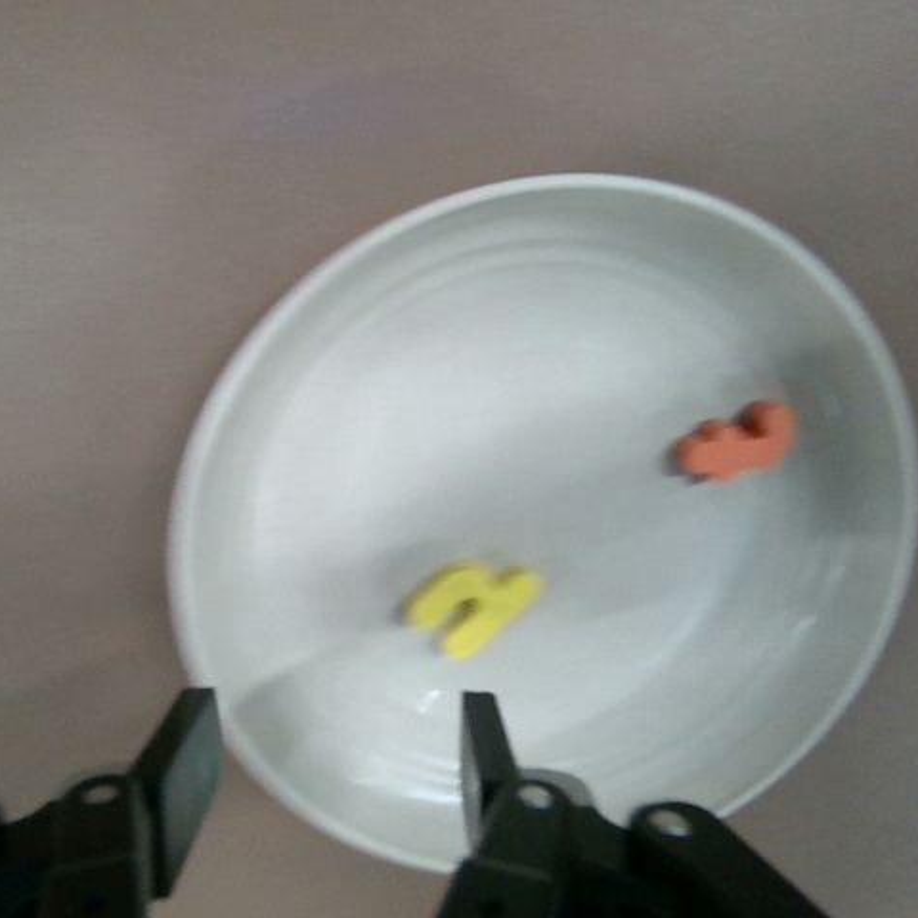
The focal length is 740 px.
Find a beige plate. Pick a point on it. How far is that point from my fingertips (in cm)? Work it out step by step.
Where the fingertips would meet: pixel (342, 731), depth ≈ 16.4 cm
Beige plate: pixel (347, 381), depth ≈ 19.5 cm
Ahead = object depth - fingertip depth = 19.5 - 16.4 = 3.1 cm
Right of the fingertips ≈ -0.1 cm
Down from the fingertips ≈ -8.1 cm
Total distance = sqrt(ahead^2 + right^2 + down^2) = sqrt(3.1^2 + (-0.1)^2 + (-8.1)^2) = 8.7 cm
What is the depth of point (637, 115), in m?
0.190
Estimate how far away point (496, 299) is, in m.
0.193
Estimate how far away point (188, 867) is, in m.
0.243
